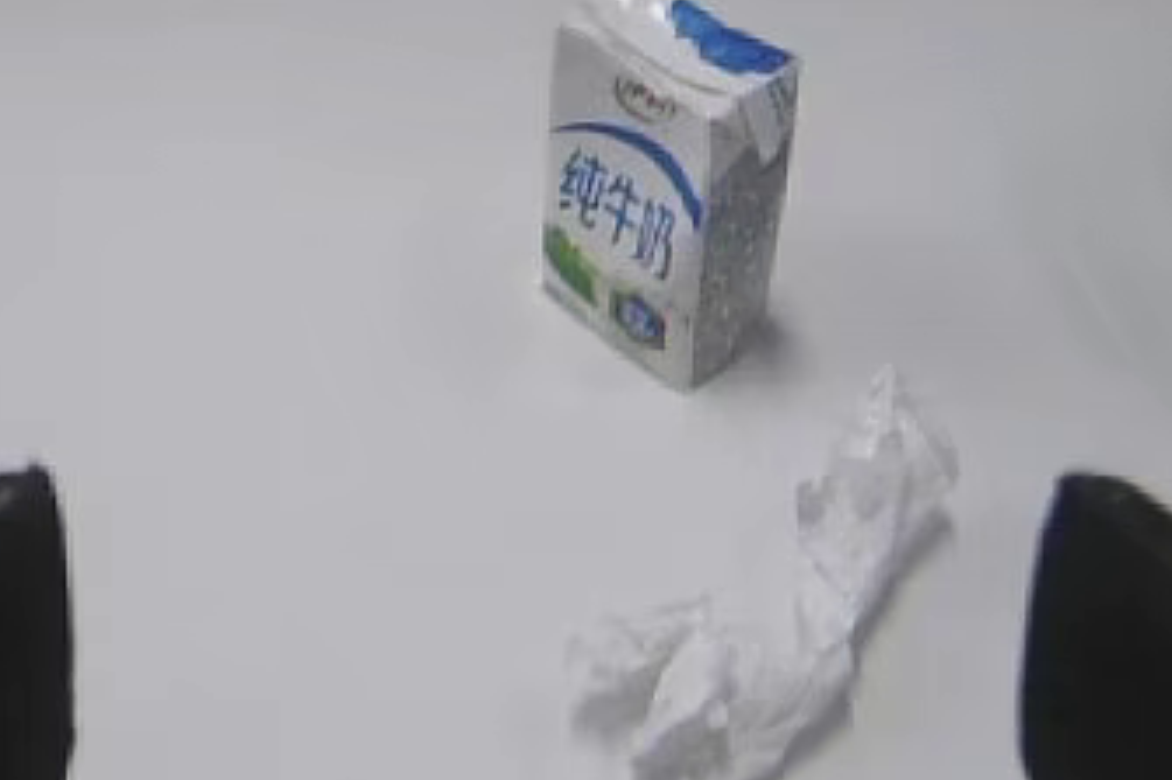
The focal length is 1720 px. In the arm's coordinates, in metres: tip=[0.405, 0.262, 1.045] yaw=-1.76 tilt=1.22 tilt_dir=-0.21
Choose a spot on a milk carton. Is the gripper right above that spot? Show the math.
Milk carton: at (669, 106)
Where the gripper would land: below the image
Offset right in the image: about 0.052 m
Offset up in the image: about 0.282 m
Image right, in the arm's axes = (cos(yaw), sin(yaw)) = (cos(-1.76), sin(-1.76)) = (-0.188, -0.982)
Image up, in the arm's axes = (-sin(yaw), cos(yaw)) = (0.982, -0.188)
Move = offset right * image right + offset up * image up = 0.052 * (-0.188, -0.982) + 0.282 * (0.982, -0.188) = (0.267, -0.104) m
New position = tip + move = (0.405, 0.262) + (0.267, -0.104) = (0.672, 0.158) m
Length of the move = sqrt(0.267^2 + (-0.104)^2) = 0.287 m
Lined up (within 0.02 m)? 0.287 >= 0.02, so no
